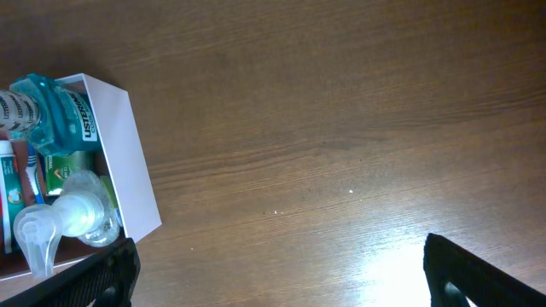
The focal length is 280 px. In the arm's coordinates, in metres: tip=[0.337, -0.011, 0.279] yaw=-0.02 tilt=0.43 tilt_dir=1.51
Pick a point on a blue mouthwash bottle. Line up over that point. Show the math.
Blue mouthwash bottle: pixel (46, 114)
Spot straight below the gripper: (267, 179)
Offset right in the picture ≈ -0.198 m
Offset up in the picture ≈ 0.067 m
Picture right, in the arm's axes = (cos(yaw), sin(yaw)) = (cos(-0.02), sin(-0.02)) = (1.000, -0.020)
Picture up, in the arm's axes = (-sin(yaw), cos(yaw)) = (0.020, 1.000)
Move = offset right · picture right + offset up · picture up = -0.198 · (1.000, -0.020) + 0.067 · (0.020, 1.000) = (-0.197, 0.071) m
Goal = tip + move = (0.337, -0.011) + (-0.197, 0.071) = (0.140, 0.060) m
Length of the move = √((-0.197)² + 0.071²) = 0.209 m
Lined up to begin with (within 0.02 m)? 0.209 ≥ 0.02, so no
